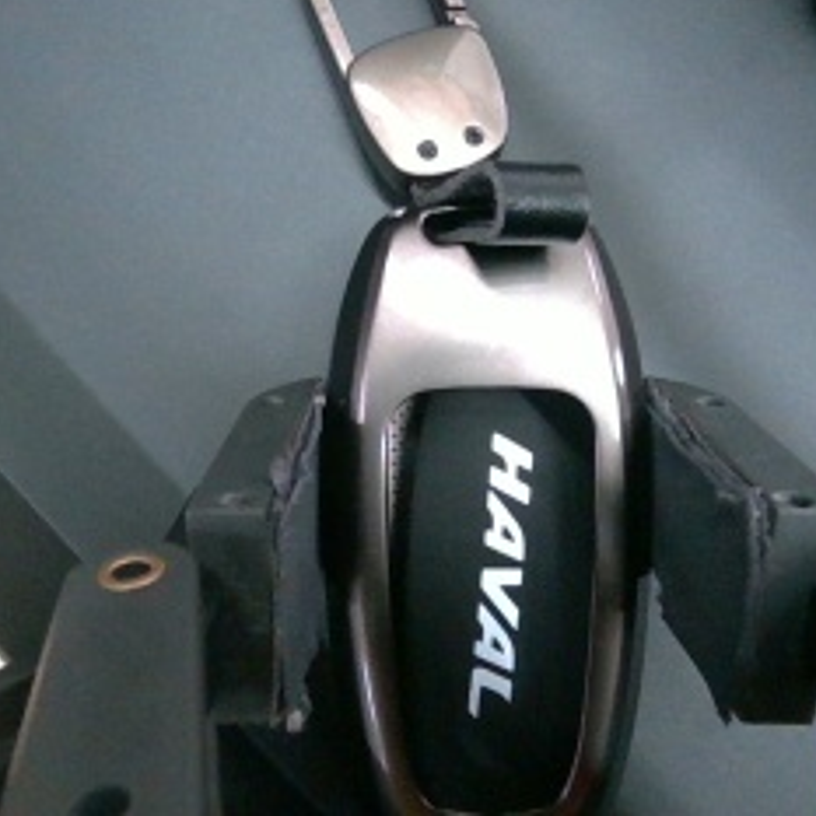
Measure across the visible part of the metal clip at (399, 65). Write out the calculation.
Real span ≈ 2.0 cm
Edge pixels: (347, 87), (477, 33)
Apparent span = √((477 - 347)² + (87 - 33)²) = 141 px
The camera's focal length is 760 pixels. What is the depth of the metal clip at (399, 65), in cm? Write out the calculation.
Depth = focal length × real span / apparent span = 760 × 2.0 / 141 = 10.8 cm
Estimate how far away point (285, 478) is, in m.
0.076
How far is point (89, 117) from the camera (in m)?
0.113
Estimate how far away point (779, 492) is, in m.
0.070
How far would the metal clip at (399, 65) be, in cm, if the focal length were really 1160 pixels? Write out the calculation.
Depth = focal length × real span / apparent span = 1160 × 2.0 / 141 = 16.5 cm
